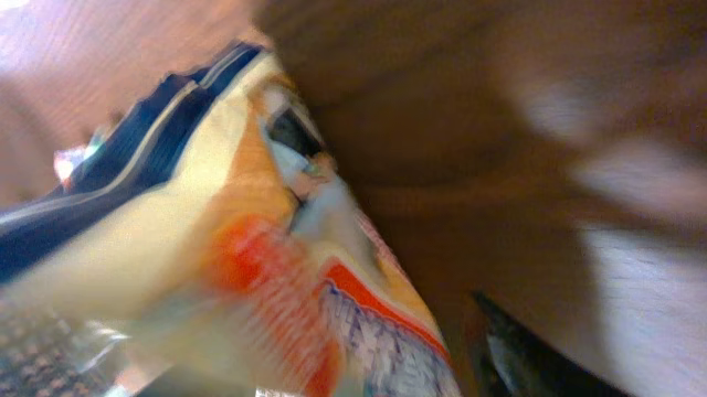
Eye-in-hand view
Looking at the spot at pixel [72, 74] and the spot at pixel [465, 78], the one further back is the spot at pixel [72, 74].
The image puts the spot at pixel [639, 175] at a depth of 8.1 cm.
From where the picture was taken, the spot at pixel [669, 299] is about 8.7 cm away.
